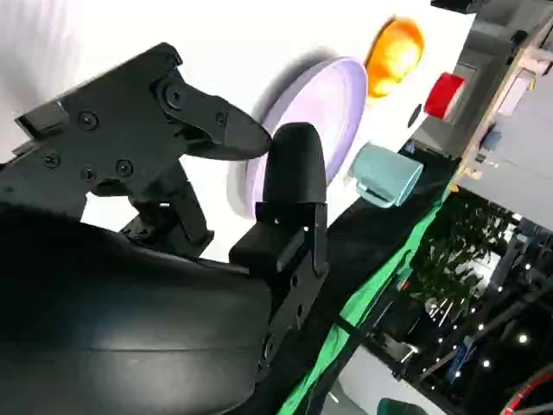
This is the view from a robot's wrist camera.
1. Could you check if pixel (x=109, y=18) is closer to the camera than 300 mm? Reply YES or NO.
YES
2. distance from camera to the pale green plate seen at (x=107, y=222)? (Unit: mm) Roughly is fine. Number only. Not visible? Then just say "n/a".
n/a
3. Could you figure out which of pixel (x=532, y=365) and pixel (x=399, y=66) is farther away?
pixel (x=532, y=365)
